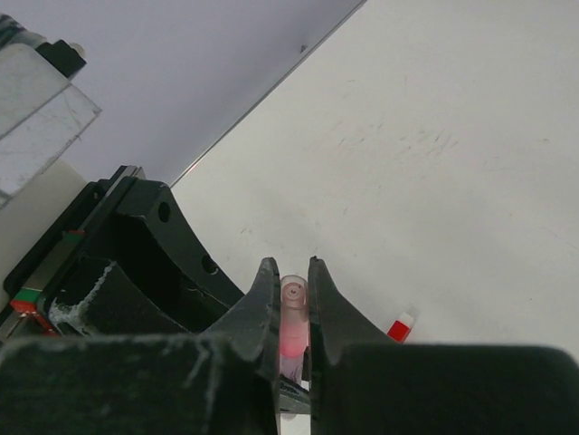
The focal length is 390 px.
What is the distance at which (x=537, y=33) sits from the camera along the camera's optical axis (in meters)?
0.39

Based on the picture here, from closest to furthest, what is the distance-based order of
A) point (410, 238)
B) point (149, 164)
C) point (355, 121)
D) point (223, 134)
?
1. point (410, 238)
2. point (355, 121)
3. point (223, 134)
4. point (149, 164)

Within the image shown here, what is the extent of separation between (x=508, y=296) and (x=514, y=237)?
1.98 inches

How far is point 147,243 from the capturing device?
14.0cm

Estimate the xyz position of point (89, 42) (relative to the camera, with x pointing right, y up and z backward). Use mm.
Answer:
(-249, 218, -492)

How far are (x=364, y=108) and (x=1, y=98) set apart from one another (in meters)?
0.41

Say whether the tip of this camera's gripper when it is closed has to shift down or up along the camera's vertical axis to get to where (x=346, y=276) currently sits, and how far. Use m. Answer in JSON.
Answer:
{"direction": "down", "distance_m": 0.036}

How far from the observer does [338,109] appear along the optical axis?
46.4 cm

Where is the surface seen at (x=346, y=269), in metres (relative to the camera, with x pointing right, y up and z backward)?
(0.053, -0.049, -0.367)

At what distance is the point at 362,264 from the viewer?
1.187ft

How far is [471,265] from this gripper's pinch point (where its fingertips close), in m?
0.23

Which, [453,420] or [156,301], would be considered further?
[156,301]

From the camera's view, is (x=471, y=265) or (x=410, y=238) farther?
(x=410, y=238)

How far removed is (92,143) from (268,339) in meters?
0.57

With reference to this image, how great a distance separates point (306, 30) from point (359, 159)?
267 millimetres

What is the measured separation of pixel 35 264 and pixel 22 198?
2.1 cm

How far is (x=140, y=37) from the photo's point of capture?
20.56 inches

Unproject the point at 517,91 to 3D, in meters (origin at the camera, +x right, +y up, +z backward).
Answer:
(0.223, 0.122, -0.373)

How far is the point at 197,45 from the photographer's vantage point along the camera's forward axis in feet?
1.87

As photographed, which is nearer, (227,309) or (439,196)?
(227,309)

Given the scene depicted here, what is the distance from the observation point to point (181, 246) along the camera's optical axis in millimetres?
149

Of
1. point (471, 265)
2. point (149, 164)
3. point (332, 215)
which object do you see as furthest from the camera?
point (149, 164)

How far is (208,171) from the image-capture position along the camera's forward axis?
1.691 ft

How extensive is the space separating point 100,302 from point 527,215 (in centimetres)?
32.7

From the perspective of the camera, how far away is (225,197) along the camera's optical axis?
480mm

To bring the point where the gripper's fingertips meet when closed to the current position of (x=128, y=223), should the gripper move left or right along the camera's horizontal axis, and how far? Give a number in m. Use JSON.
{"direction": "left", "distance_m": 0.057}

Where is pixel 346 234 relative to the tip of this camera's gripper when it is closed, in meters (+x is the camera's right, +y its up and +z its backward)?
(0.053, 0.003, -0.235)
